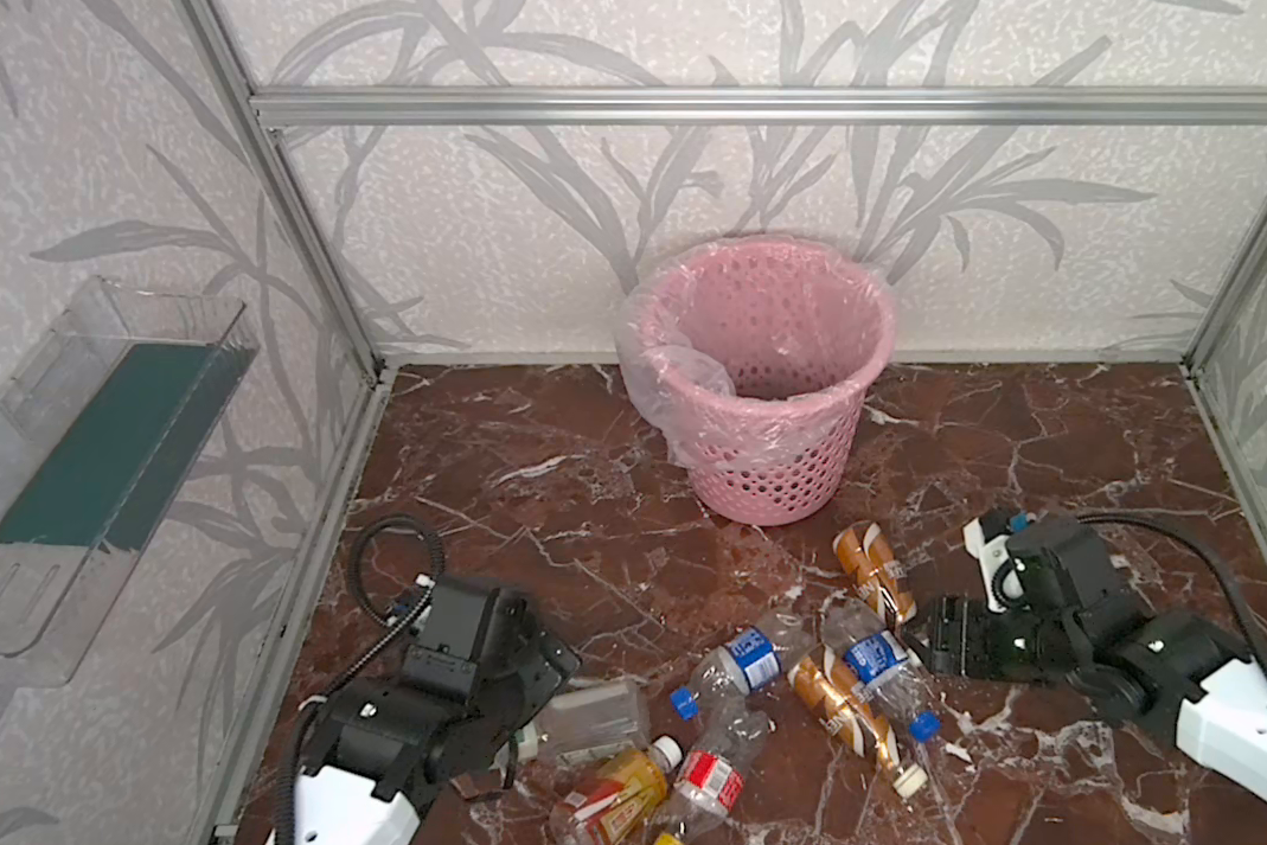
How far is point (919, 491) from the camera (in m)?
1.100
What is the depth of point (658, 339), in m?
0.913
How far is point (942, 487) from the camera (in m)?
1.102
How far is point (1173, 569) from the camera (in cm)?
102.5
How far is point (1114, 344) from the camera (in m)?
1.286
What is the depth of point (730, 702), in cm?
87.3
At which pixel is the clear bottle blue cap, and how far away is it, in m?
(749, 661), 0.890 m
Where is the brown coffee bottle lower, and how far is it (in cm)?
(818, 677), 87.3 cm
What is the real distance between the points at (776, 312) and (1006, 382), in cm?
36.9
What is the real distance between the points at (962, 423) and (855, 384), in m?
0.362
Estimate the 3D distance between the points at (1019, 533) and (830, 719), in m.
0.307
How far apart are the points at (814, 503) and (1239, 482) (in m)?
0.590
